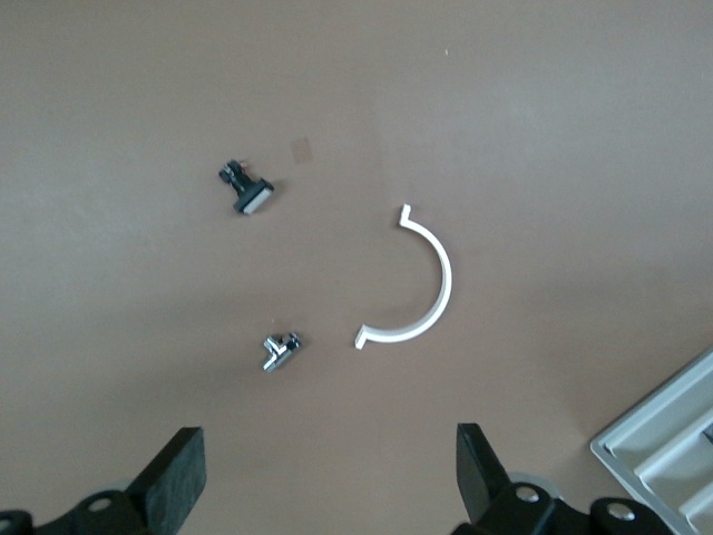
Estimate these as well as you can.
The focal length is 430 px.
> distance from the spot at 658,434 to the spot at 257,33?
A. 211.8 cm
B. 124.4 cm
C. 42.9 cm
D. 73.0 cm
D.
> Depth to the spot at 269,280, please.
A. 56.7 cm
B. 105.0 cm
A.
> What's the distance to the spot at 482,163 from the camera position?
A. 87.0 cm
B. 54.8 cm
B.
> How far is the spot at 451,148 from me, looking through this camera?
A. 54.5 cm
B. 33.9 cm
A.
> Find the distance between the spot at 679,30 and the camera.
A. 18.7 cm
B. 88.6 cm
C. 31.4 cm
D. 52.7 cm
D.
> If I'm looking through this camera, how far away is the spot at 658,434?
A. 38.0 cm
B. 57.3 cm
C. 86.3 cm
D. 130.1 cm
B.
> What's the camera depth reading for the spot at 236,116?
A. 53.4 cm
B. 35.1 cm
A.
> What's the depth to the spot at 257,33?
A. 33.3 cm
B. 52.0 cm
C. 21.3 cm
B.
